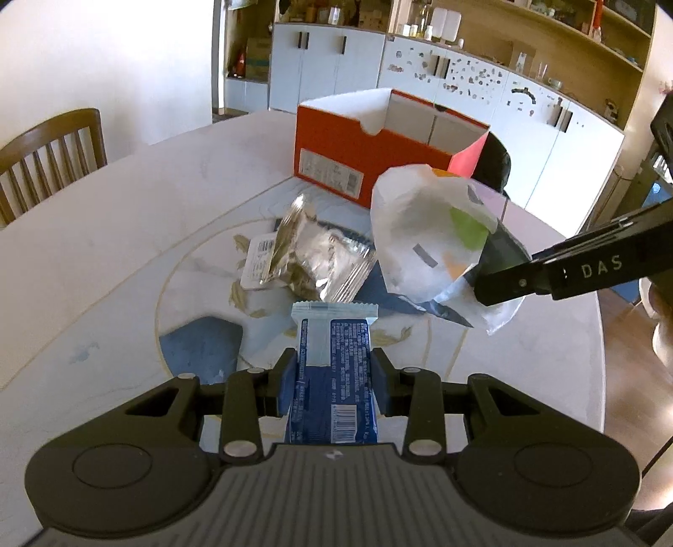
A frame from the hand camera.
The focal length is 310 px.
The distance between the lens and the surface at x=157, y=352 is 9 inches.
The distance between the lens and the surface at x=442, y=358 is 10 inches.
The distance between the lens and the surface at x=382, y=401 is 4 inches.
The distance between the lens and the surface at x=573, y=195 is 61 inches.
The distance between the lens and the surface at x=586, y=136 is 51 inches.
